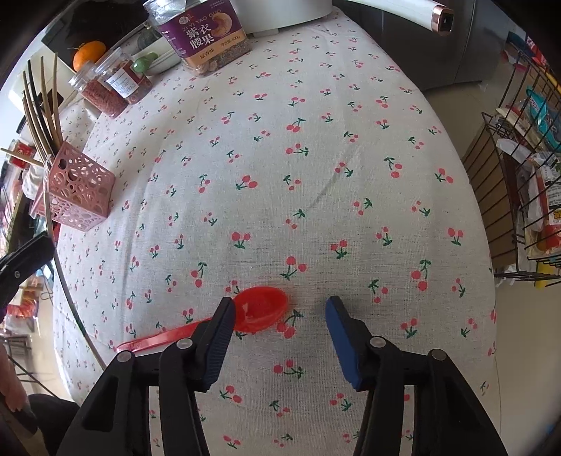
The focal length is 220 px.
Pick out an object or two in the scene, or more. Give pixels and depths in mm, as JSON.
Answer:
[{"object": "red plastic spoon", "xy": [261, 309], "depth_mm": 123}]

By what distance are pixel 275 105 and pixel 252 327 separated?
190 mm

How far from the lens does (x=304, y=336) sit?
12.0 cm

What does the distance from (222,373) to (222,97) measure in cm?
26.6

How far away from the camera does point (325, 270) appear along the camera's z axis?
12.9cm

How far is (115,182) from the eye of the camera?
212 mm

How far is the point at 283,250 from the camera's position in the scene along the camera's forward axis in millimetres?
139

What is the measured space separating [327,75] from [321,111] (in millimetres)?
63

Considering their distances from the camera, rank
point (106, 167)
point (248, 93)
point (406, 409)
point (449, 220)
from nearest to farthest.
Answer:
point (406, 409)
point (449, 220)
point (248, 93)
point (106, 167)

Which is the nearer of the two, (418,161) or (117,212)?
(418,161)

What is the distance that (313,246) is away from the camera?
134 millimetres

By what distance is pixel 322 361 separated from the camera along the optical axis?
11.4 centimetres

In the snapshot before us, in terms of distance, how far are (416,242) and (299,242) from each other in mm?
76

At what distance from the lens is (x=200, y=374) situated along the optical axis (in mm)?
63

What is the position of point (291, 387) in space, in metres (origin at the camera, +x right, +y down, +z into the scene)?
(0.006, 0.086, 0.113)

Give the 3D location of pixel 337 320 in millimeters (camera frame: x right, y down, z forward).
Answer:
(26, 35, 96)

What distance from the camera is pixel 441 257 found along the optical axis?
11.0 cm

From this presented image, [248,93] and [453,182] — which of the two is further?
[248,93]
